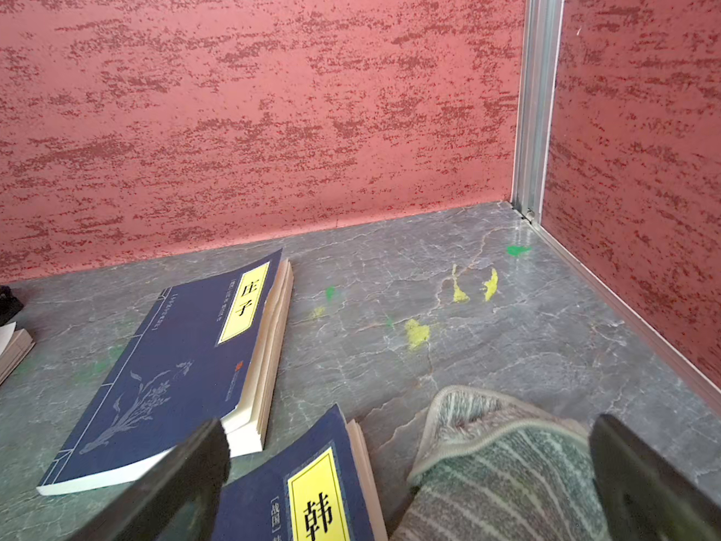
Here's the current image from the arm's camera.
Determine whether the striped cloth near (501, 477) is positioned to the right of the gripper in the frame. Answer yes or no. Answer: Yes
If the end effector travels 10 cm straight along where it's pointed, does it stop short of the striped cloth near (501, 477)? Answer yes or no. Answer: No
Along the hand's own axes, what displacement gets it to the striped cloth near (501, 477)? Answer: 5.4 cm to the right, 12.5 cm down, 6.9 cm forward
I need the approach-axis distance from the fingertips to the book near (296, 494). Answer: Around 5.2 cm
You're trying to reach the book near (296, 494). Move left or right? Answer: Left
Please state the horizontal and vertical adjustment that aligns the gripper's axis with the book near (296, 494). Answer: 5.7 cm to the left, 11.2 cm down
